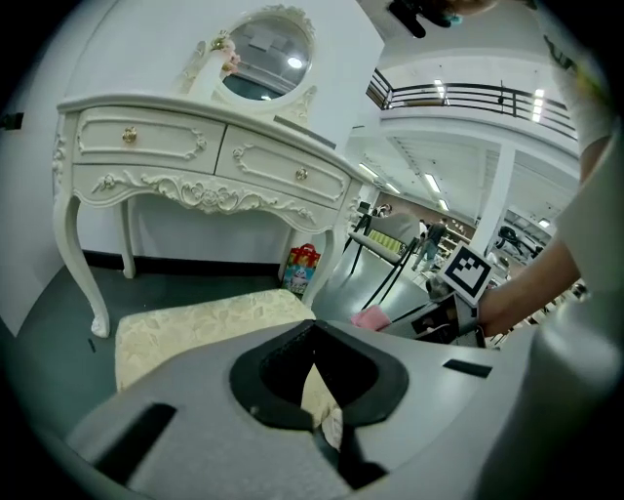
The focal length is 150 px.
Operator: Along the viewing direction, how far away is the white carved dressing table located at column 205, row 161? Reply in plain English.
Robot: The camera is separated from the white carved dressing table located at column 205, row 161 by 10.1 inches.
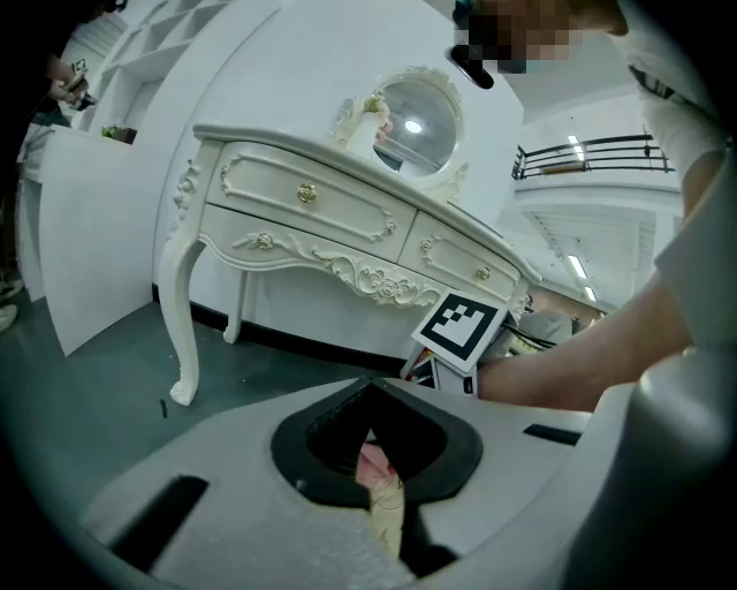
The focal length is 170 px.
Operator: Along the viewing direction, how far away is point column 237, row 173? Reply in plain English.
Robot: The camera is separated from point column 237, row 173 by 8.5 inches.
